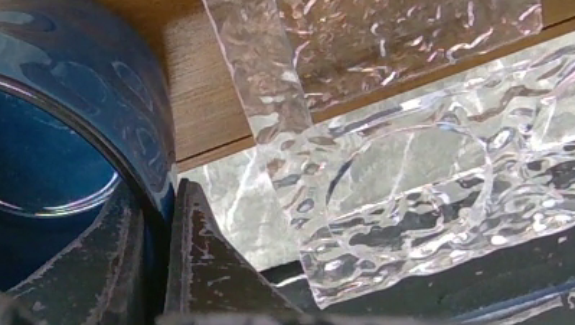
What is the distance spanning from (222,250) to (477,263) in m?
0.25

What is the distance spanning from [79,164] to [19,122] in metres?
0.02

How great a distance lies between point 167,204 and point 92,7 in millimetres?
81

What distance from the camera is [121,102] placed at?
0.13 metres

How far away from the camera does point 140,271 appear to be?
3.46 inches

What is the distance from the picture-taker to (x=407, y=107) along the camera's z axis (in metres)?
0.13

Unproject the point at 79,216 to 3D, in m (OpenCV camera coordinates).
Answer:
(-0.064, 0.017, 0.188)

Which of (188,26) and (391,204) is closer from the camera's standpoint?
(391,204)

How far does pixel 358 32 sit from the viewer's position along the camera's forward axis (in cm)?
20.6

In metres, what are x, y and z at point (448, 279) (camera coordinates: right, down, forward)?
(0.077, 0.057, 0.322)

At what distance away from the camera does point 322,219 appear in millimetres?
142

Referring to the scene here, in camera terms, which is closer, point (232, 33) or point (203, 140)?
point (232, 33)

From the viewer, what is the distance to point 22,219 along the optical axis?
0.602 ft

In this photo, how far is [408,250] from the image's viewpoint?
0.15m

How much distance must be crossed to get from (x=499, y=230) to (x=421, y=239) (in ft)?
0.06

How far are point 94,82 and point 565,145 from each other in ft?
0.34

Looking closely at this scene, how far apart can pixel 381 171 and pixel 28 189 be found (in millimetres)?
110

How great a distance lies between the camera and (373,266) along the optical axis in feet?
0.51

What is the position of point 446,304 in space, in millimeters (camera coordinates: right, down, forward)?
(78, 70, 331)

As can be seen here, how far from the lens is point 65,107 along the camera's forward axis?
0.11 meters

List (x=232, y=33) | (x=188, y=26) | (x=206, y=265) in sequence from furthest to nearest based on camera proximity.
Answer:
1. (x=188, y=26)
2. (x=232, y=33)
3. (x=206, y=265)

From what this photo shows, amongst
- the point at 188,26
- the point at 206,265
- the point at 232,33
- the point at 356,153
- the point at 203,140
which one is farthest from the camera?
the point at 203,140
